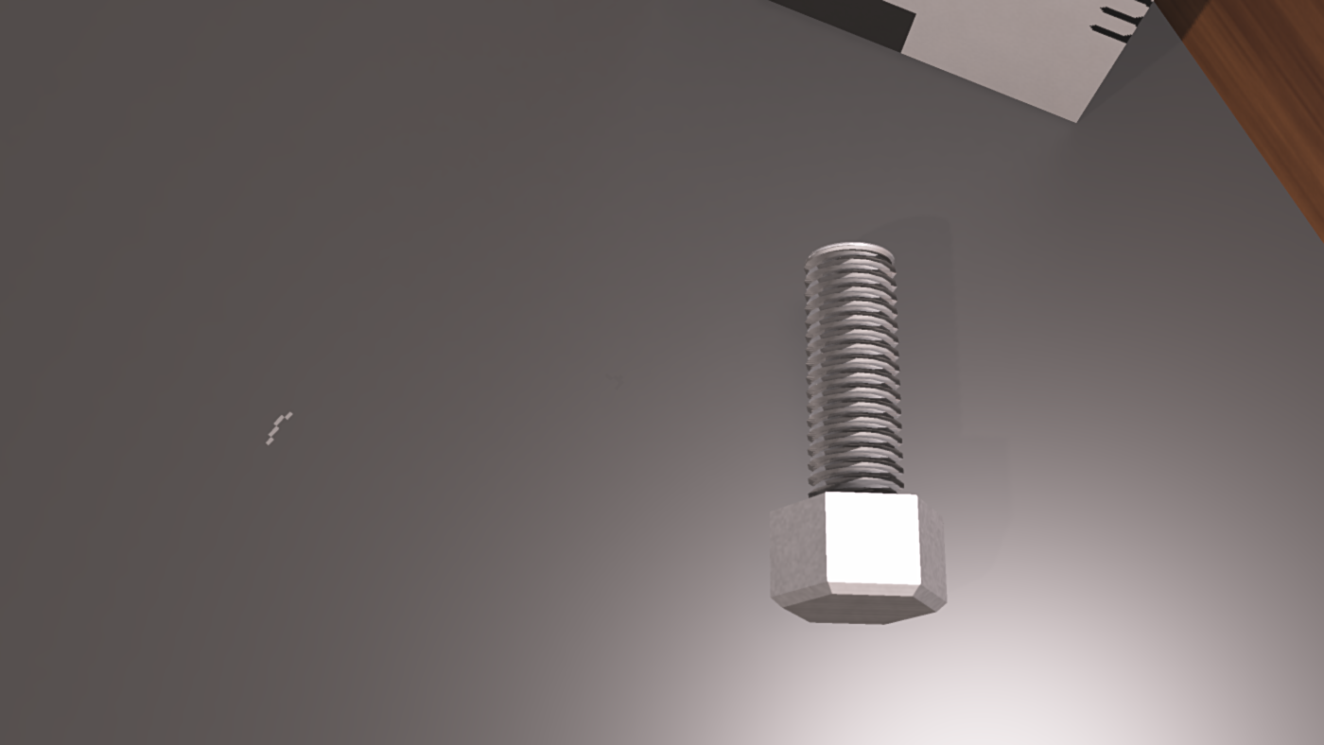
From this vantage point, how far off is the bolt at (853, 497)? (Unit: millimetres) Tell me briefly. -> 263mm from the camera.
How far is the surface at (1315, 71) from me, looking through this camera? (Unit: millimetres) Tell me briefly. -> Estimated at 295mm.
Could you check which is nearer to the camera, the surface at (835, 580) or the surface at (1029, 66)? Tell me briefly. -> The surface at (835, 580).
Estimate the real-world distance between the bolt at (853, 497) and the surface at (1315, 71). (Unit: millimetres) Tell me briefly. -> Somewhere around 116mm.
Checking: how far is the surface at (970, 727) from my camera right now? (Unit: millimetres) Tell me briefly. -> Approximately 277mm.
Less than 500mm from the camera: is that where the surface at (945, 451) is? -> yes
